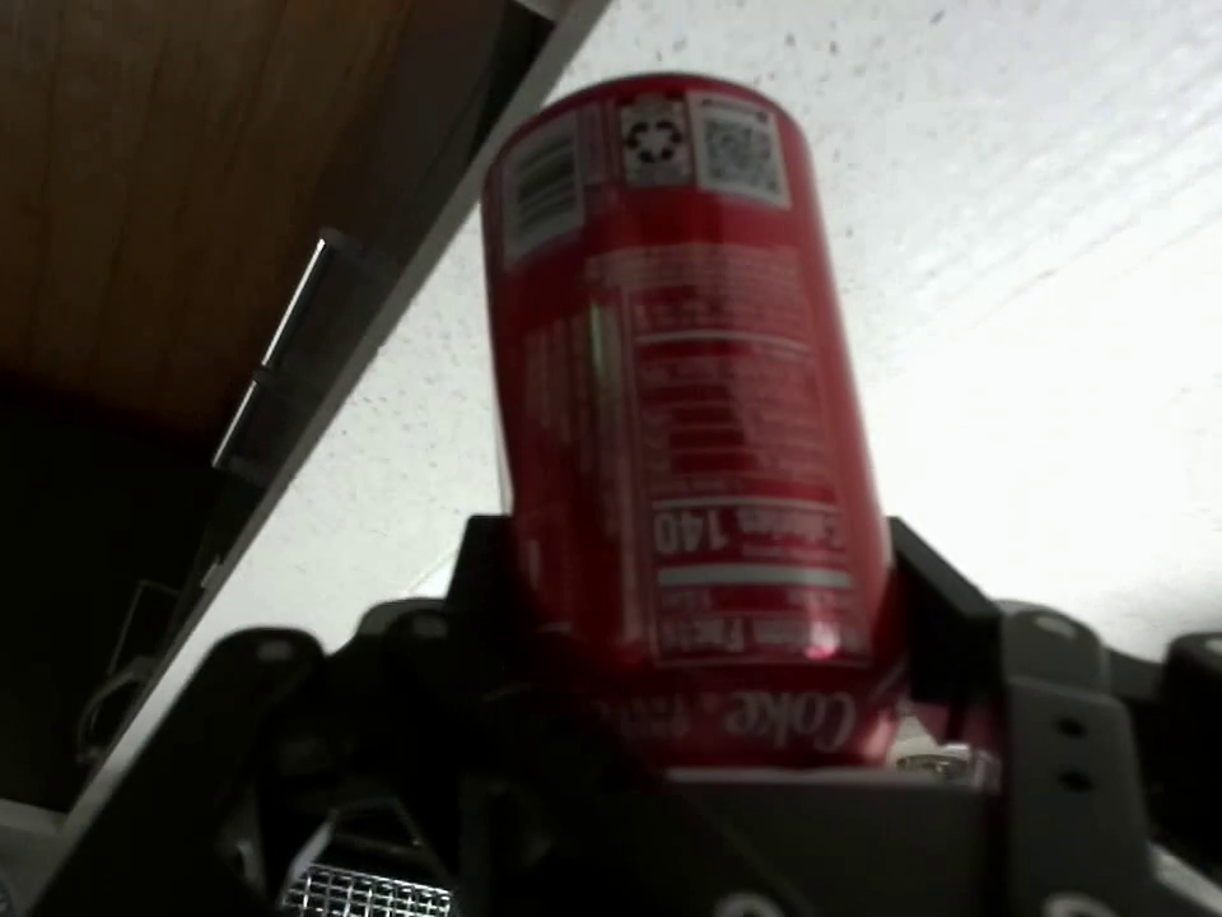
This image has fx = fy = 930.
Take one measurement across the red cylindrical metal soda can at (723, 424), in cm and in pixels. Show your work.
Real size ≈ 5.5 cm
Endpoints: (506, 454), (857, 406)
Size in the image = √((857 - 506)² + (454 - 406)²) = 354 px
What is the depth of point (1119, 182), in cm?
27.0
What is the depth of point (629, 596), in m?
0.125
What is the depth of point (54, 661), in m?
1.767
